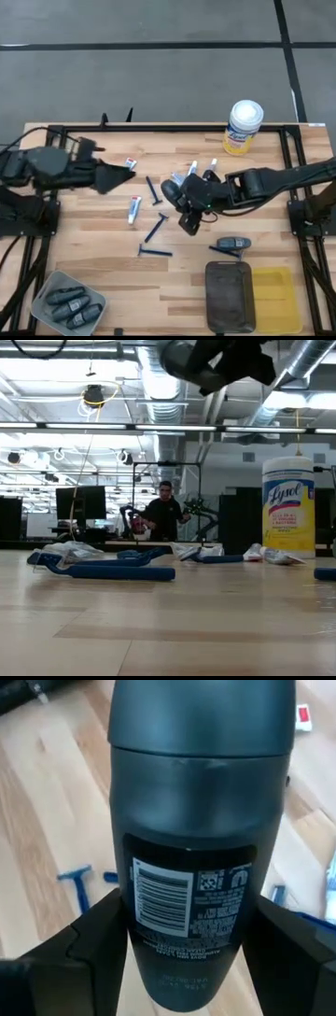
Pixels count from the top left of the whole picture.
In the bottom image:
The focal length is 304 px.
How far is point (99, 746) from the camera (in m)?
0.425
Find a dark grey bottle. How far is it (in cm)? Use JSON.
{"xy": [201, 820], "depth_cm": 6.2}
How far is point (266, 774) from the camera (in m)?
0.060
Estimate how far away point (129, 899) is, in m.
0.082
